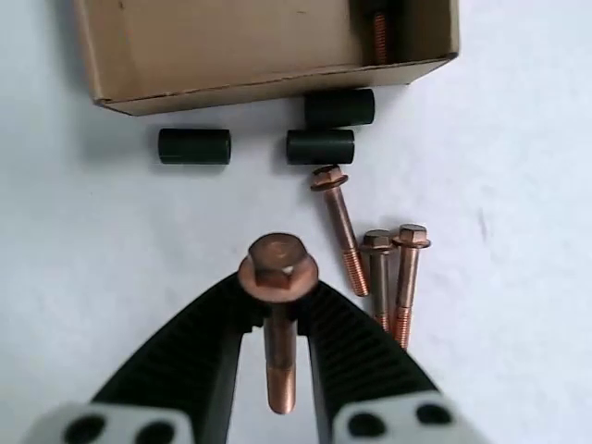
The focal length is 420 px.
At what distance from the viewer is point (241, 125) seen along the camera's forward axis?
23.2 cm

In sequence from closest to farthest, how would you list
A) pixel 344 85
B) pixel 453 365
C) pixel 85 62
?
pixel 85 62 < pixel 344 85 < pixel 453 365

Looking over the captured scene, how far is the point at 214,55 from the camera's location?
9.07 inches

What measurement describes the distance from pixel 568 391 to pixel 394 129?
197 millimetres

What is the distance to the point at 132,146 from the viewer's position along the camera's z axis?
0.23m

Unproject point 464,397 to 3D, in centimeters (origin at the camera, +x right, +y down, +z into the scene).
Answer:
(10.2, 10.7, 25.6)

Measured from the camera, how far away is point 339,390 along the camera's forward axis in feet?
0.28

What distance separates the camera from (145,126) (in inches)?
8.98

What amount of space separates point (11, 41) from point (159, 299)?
15.8 cm

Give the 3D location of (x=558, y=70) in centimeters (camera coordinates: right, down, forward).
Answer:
(15.2, -8.8, 24.3)

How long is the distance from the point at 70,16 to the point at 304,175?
0.15 metres

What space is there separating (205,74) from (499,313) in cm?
22.1

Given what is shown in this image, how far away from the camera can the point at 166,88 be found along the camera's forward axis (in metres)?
0.23

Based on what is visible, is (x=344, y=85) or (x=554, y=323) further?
(x=554, y=323)

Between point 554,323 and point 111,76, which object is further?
point 554,323

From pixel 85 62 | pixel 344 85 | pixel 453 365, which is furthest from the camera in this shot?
pixel 453 365

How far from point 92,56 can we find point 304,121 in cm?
10.8

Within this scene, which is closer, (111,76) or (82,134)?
(111,76)

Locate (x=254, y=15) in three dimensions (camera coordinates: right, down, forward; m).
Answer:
(-0.023, -0.114, 0.231)

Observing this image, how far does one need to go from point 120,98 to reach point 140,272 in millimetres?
95

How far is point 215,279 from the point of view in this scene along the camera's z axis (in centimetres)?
23.9

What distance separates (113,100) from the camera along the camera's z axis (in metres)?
0.18

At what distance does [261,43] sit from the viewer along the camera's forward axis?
231 mm
